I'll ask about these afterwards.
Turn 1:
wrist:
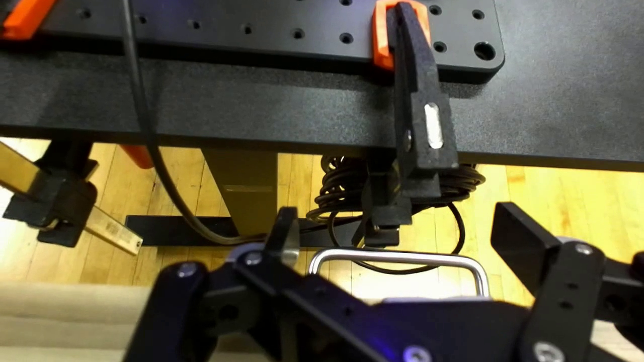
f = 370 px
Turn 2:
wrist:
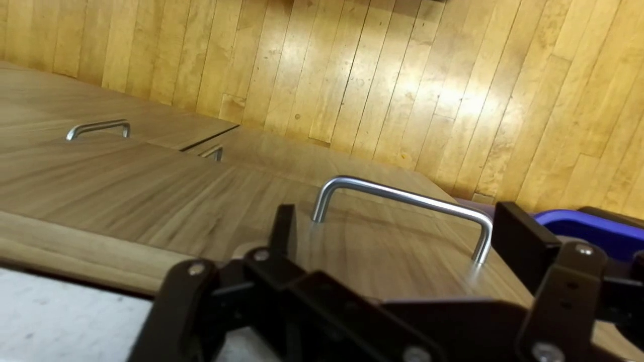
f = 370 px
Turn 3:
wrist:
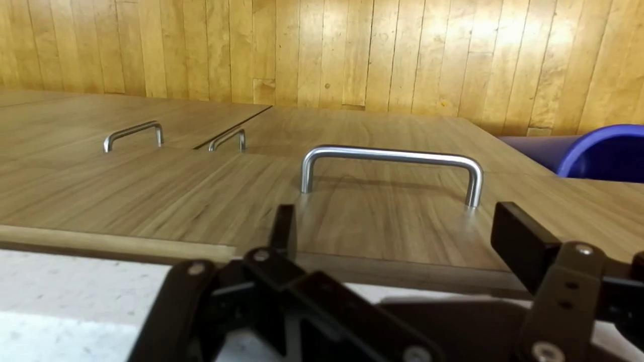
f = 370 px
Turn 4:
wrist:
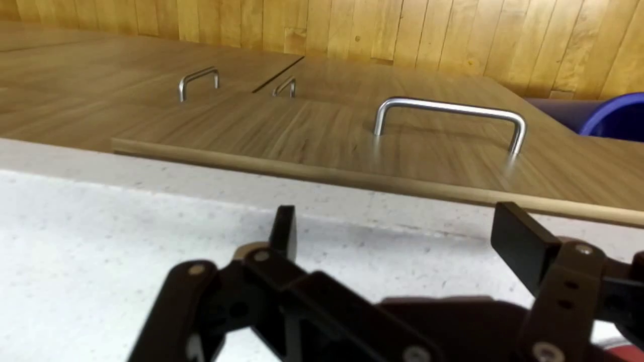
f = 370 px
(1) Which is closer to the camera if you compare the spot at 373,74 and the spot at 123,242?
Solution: The spot at 123,242.
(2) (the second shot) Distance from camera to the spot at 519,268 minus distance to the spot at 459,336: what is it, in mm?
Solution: Approximately 58mm.
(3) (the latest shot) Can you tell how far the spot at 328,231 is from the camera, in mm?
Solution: Approximately 179mm.
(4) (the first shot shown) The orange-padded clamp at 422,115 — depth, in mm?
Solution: Approximately 142mm.
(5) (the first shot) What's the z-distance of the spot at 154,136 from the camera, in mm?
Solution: Approximately 173mm.
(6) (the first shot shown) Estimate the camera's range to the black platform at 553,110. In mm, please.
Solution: Approximately 207mm.
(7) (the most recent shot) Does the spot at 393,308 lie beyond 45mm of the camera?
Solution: Yep.
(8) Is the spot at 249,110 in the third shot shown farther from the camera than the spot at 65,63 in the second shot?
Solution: Nope.
